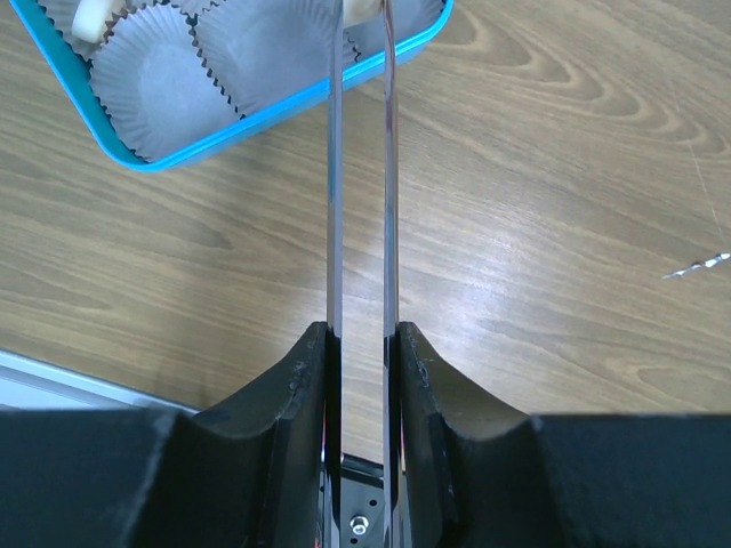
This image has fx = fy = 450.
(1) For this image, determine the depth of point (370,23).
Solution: 0.230 metres
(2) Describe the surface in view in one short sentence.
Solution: It is a brown surface with a wood-grain pattern.
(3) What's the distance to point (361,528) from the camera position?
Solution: 0.354 metres
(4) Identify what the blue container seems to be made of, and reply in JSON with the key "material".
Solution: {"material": "plastic"}
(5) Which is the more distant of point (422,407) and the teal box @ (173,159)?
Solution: The teal box @ (173,159)
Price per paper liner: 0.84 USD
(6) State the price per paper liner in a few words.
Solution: 0.84 USD
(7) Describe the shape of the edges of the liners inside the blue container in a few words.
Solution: Wavy and fluted
